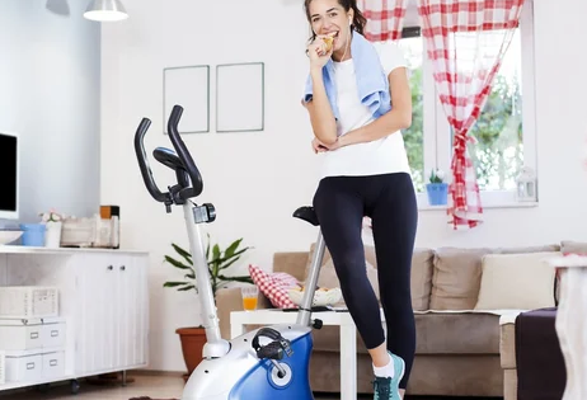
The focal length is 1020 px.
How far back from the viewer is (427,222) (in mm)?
5749

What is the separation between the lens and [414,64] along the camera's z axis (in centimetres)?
595

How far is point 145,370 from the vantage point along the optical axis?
6276 millimetres

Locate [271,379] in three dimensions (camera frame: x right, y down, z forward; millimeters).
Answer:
(-75, 602, 3420)

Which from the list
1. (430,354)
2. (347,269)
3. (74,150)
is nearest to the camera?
(347,269)

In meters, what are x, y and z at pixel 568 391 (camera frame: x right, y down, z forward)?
(0.47, 0.33, 1.76)

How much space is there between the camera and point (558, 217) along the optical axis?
551cm

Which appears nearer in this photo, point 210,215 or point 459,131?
point 210,215

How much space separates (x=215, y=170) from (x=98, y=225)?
0.90 m

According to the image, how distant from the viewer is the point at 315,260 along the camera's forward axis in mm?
3661

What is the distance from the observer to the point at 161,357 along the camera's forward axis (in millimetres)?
6237

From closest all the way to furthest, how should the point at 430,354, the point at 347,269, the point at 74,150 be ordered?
the point at 347,269
the point at 430,354
the point at 74,150

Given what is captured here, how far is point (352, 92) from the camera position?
3.41m

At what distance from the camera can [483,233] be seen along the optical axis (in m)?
5.64

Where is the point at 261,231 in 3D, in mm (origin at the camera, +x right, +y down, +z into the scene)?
(-192, 188, 6046)

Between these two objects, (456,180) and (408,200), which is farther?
(456,180)

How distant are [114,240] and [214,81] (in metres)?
1.19

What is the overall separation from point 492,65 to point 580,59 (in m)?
0.46

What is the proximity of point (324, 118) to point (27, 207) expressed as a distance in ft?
9.10

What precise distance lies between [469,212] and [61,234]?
2230mm

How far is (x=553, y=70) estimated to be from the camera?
5.58 meters

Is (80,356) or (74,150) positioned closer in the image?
(80,356)

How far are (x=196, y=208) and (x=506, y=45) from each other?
2732mm
